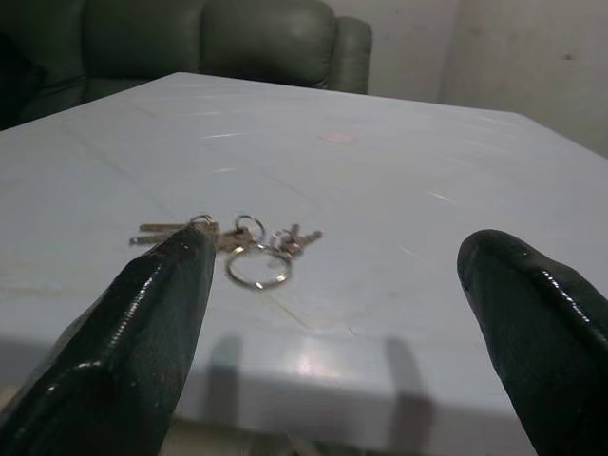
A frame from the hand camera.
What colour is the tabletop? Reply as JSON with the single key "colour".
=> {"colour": "white"}
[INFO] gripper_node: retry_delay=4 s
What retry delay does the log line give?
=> The retry delay is 4 s.
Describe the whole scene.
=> A bunch of keys with metal rings lies on a glossy white table, seen between two dark gripper fingers. Behind the table are a dark green padded sofa and a pale wall. The picture is slightly blurry.
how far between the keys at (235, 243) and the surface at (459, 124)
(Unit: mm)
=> 573 mm
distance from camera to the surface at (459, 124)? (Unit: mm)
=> 691 mm
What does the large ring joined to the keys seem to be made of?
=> Shiny metal
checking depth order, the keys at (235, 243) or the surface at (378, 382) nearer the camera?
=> The surface at (378, 382)
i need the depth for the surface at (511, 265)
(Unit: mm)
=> 80 mm
